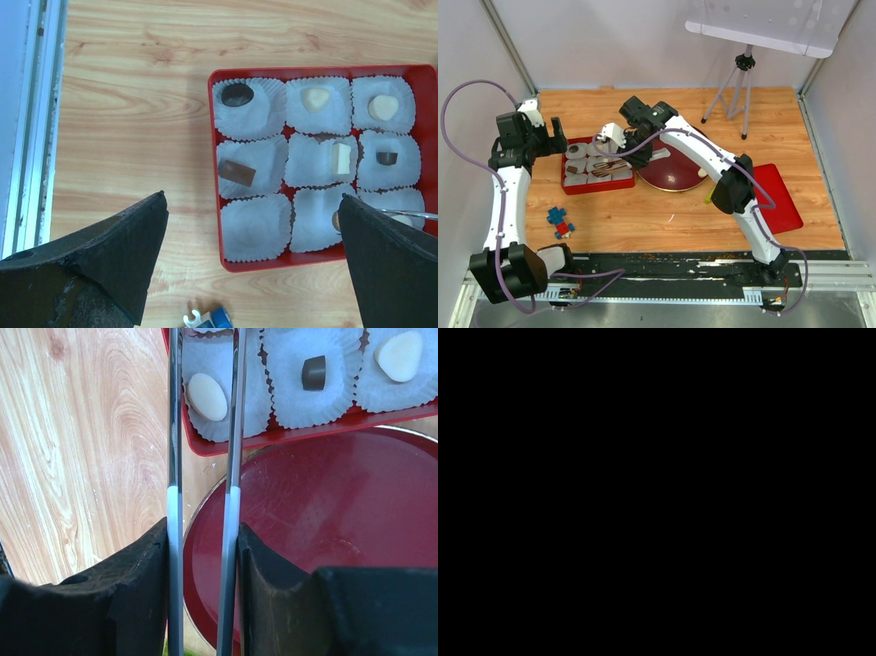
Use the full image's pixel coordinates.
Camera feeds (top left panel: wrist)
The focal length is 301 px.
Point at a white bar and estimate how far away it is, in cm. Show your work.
Location: (340, 158)
Edge pixels: (341, 144), (341, 174)
Apparent size = 174 - 144 = 30 px
Actual size ≈ 3.5 cm
Depth = focal length * actual size / apparent size = 301 * 3.5 / 30 = 35.1 cm
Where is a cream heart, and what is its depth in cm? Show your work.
Location: (315, 99)
Edge pixels: (303, 99), (328, 99)
Apparent size = 328 - 303 = 25 px
Actual size ≈ 3.1 cm
Depth = focal length * actual size / apparent size = 301 * 3.1 / 25 = 37.3 cm
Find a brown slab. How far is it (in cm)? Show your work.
Location: (236, 172)
Edge pixels: (218, 166), (253, 178)
Apparent size = sqrt((253 - 218)^2 + (178 - 166)^2) = 37 px
Actual size ≈ 4.0 cm
Depth = focal length * actual size / apparent size = 301 * 4.0 / 37 = 32.5 cm
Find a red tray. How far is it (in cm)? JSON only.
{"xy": [434, 144], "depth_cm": 34.0}
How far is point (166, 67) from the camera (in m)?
0.35
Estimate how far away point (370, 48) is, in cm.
38.1
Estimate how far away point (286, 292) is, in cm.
35.3
